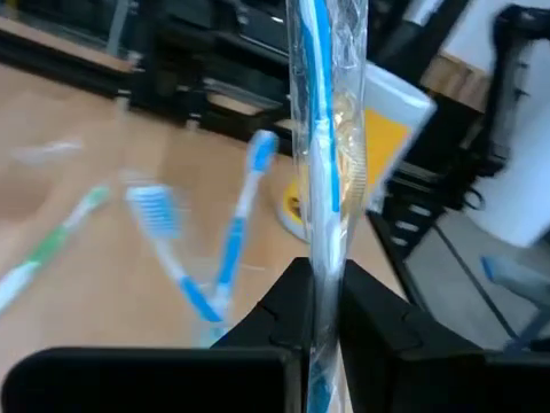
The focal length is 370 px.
The distance separating the surface at (124, 256) and the wrapped toothbrush at (316, 137) is roughly 0.306 metres.
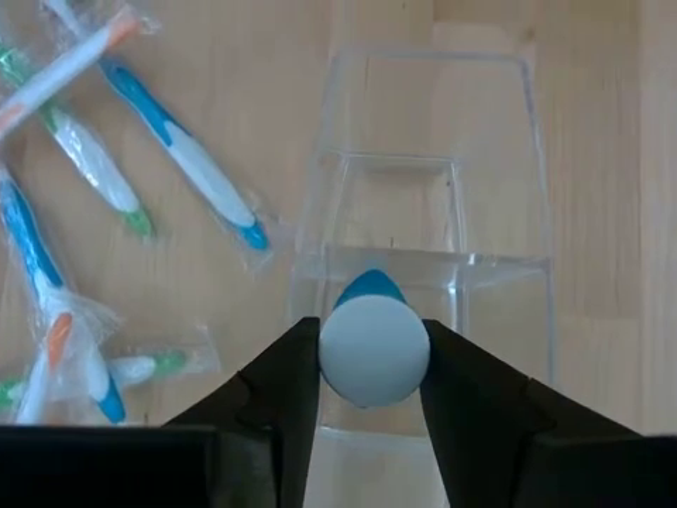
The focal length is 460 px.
The distance separating the surface at (459, 472) and the round white cap at (373, 350) is roughly 0.026 metres.
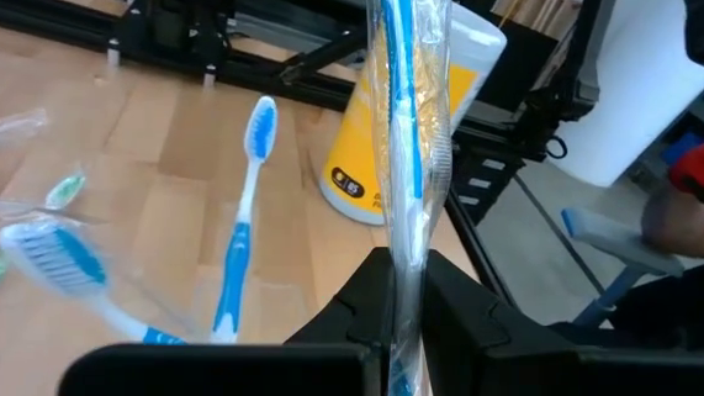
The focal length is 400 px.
The distance separating the wrapped toothbrush at (405, 156) and the surface at (354, 173) is roughly 0.302 metres.
